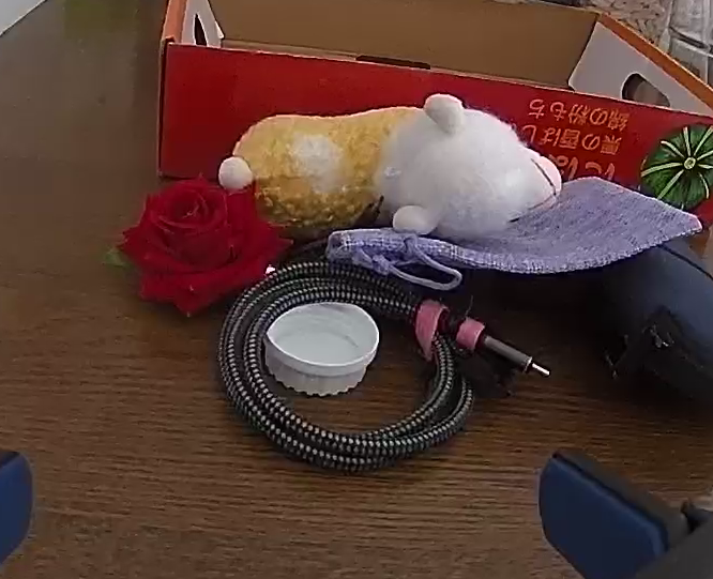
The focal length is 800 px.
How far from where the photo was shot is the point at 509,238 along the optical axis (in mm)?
308

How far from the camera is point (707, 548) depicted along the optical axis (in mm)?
87

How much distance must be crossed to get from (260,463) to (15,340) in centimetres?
10.4

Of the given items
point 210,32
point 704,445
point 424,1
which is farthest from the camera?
point 424,1

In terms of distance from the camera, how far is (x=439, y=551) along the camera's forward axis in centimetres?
23.2

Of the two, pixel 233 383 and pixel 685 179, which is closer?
pixel 233 383

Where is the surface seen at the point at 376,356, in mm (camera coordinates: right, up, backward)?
(8, -26, -304)

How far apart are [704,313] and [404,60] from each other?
0.346m

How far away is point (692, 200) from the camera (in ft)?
1.469

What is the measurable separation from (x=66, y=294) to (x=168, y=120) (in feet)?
0.365

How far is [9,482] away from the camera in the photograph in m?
0.118

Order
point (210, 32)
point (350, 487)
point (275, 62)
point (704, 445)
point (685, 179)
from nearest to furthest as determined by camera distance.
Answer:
point (350, 487)
point (704, 445)
point (275, 62)
point (685, 179)
point (210, 32)

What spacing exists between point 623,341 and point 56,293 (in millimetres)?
223

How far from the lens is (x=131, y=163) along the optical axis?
1.319 feet

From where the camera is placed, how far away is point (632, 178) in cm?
43.4

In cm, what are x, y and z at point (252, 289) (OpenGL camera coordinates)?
(-3.9, 0.0, -29.8)

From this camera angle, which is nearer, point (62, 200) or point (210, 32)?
point (62, 200)

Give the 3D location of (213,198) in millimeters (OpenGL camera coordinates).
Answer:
(-54, 35, -302)

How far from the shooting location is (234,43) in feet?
1.792

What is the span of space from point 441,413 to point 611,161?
0.221m

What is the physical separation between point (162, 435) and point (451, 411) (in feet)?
0.320

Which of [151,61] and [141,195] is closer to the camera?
[141,195]

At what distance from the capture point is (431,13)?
56.5cm
